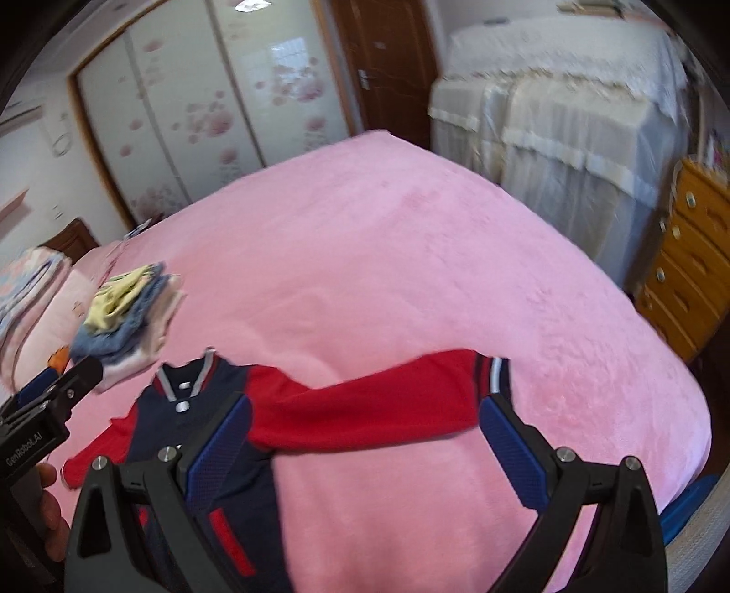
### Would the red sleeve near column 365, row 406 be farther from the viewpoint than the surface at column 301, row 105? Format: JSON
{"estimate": false}

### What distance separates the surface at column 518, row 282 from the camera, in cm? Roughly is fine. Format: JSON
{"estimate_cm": 36}

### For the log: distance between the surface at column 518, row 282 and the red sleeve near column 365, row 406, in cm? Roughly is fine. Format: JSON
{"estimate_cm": 27}

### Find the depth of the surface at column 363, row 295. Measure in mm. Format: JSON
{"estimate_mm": 419}

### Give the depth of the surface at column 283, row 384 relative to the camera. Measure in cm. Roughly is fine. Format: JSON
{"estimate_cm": 33}

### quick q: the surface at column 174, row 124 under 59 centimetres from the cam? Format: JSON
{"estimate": false}

